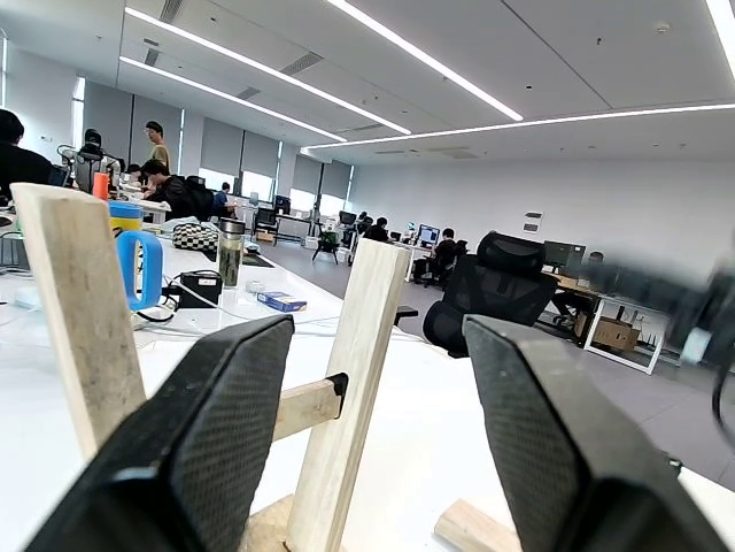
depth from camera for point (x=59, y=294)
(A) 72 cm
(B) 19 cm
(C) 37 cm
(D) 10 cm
D
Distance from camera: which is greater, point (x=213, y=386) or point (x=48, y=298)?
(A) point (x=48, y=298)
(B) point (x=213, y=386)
A
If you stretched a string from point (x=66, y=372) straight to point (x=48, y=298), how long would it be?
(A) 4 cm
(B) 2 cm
B
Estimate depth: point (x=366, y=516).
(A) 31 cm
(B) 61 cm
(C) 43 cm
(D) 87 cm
A
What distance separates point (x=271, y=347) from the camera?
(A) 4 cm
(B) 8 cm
B
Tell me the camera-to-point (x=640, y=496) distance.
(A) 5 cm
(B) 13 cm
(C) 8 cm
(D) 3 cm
A
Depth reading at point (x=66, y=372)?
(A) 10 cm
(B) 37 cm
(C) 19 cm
A
